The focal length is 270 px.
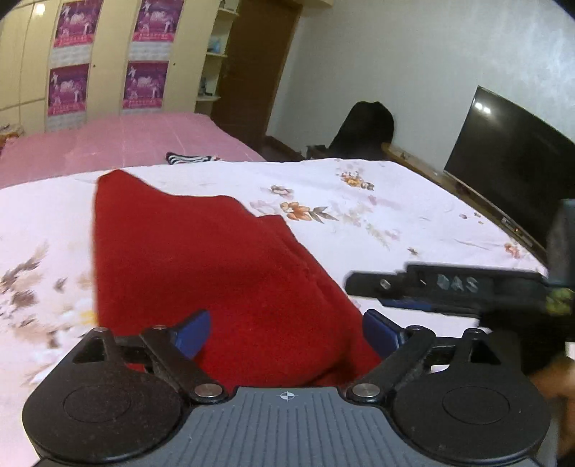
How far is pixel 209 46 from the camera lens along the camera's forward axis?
2.072 meters

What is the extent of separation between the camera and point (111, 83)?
1.569 m

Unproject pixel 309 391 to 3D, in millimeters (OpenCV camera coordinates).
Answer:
(6, 37, 60)

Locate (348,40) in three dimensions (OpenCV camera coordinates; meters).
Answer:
(0.621, -2.016, 2.010)

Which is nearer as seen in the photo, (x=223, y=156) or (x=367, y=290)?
(x=367, y=290)

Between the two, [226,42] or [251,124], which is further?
[251,124]

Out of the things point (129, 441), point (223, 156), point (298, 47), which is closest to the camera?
point (129, 441)

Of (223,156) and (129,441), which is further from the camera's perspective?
(223,156)

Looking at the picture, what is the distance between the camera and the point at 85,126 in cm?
125.2

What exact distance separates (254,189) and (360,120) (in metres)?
1.992

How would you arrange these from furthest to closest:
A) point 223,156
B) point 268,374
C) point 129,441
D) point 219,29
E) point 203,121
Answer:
1. point 219,29
2. point 203,121
3. point 223,156
4. point 268,374
5. point 129,441

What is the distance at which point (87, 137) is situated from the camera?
3.571 ft

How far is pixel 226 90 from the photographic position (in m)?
2.543

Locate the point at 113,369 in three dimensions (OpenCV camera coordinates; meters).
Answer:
(-0.049, 0.036, 0.058)

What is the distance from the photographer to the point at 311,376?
165 millimetres

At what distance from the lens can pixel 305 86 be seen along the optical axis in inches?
102.98

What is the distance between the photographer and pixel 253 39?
2262 millimetres

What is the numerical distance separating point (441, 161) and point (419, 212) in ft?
5.184

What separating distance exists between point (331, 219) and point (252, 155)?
915 mm

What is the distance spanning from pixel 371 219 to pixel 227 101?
9.122 ft

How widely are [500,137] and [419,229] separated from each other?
1.374 meters

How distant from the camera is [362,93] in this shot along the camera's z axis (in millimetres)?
2107

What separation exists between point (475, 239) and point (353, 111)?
1993 mm
